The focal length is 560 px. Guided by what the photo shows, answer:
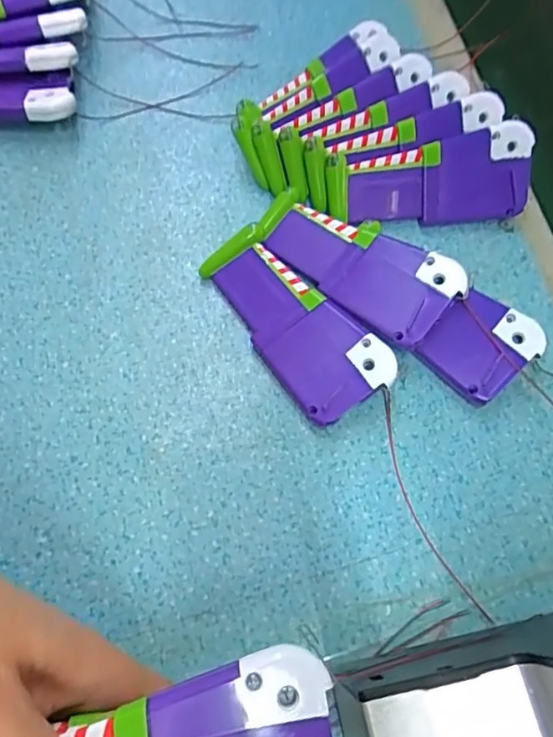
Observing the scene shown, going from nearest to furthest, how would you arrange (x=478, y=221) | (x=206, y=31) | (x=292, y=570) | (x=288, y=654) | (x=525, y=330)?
(x=288, y=654), (x=292, y=570), (x=525, y=330), (x=478, y=221), (x=206, y=31)

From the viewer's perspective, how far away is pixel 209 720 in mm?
166

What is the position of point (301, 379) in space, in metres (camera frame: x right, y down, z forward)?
(0.013, 0.006, 0.286)

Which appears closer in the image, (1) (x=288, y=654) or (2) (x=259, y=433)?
(1) (x=288, y=654)

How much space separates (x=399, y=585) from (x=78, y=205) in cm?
28.0

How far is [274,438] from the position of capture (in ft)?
0.938

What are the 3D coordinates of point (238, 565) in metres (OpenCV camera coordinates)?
(-0.018, 0.093, 0.262)

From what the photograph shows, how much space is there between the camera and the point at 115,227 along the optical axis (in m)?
0.334

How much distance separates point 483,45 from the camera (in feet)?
1.330

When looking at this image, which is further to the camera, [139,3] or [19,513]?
[139,3]

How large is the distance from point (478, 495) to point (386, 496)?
0.046 meters

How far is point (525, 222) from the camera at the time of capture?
345 mm

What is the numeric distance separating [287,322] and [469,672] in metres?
0.178

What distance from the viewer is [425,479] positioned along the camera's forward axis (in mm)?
280

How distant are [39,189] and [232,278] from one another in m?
0.138

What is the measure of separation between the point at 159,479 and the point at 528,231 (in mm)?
265

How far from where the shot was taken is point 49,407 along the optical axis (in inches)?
11.36

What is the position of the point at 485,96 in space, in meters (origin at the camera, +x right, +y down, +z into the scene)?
(0.122, -0.158, 0.323)

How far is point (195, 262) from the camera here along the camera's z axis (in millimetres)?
326

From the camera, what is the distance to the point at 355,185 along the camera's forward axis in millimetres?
322

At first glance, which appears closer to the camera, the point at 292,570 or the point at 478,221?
the point at 292,570

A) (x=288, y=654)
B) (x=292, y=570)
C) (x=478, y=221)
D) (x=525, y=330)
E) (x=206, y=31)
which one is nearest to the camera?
(x=288, y=654)

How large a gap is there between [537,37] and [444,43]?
80 millimetres
